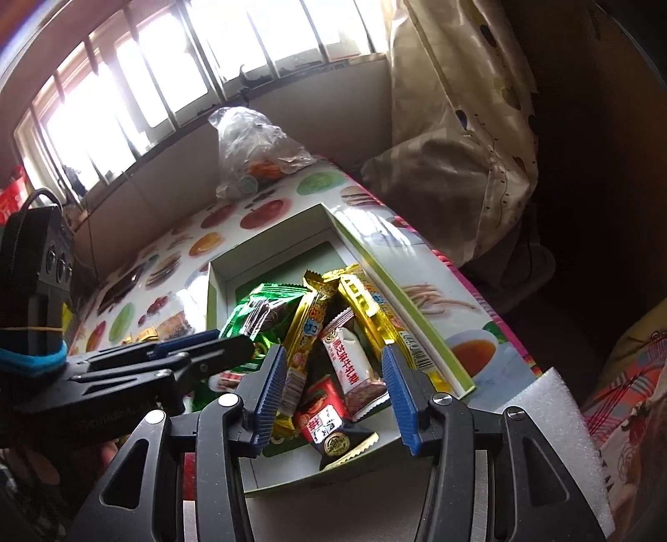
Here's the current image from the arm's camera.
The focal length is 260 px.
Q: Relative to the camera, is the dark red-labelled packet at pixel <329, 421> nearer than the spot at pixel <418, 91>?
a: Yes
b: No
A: a
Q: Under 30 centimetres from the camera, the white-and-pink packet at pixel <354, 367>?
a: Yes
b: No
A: a
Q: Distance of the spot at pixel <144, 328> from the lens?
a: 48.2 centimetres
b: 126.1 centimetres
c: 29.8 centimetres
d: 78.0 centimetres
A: c
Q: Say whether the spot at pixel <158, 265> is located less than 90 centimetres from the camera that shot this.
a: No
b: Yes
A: b
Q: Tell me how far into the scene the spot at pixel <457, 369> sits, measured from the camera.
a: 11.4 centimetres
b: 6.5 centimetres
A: a
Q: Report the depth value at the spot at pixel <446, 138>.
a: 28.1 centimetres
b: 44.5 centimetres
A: b
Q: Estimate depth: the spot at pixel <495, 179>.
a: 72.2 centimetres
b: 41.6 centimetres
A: b
